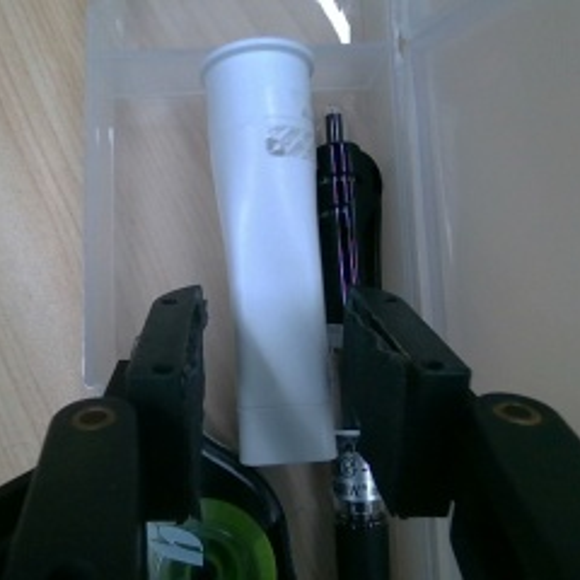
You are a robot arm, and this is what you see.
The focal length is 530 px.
Question: Determine the physical width of the white tube at <259, 68>.
Answer: 17 mm

Question: What distance is the white tube at <259, 68> from the camera at?
Answer: 110 mm

